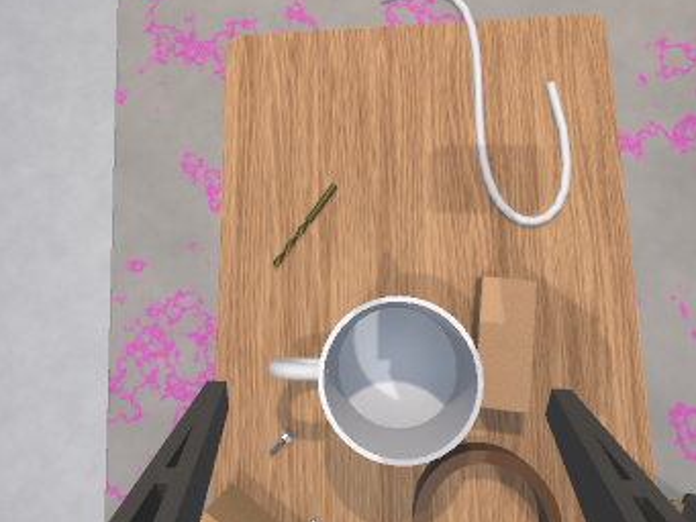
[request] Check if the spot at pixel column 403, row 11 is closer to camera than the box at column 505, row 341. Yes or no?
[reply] no
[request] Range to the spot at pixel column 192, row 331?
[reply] approx. 39.3 centimeters
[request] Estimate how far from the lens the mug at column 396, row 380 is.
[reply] approx. 37.3 centimeters
